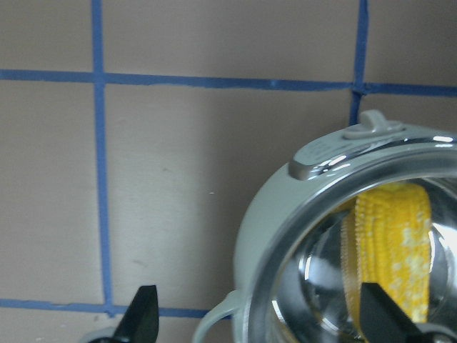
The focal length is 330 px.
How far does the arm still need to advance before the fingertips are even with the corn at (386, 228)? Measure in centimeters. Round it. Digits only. 8
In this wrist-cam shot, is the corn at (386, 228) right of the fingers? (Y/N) Y
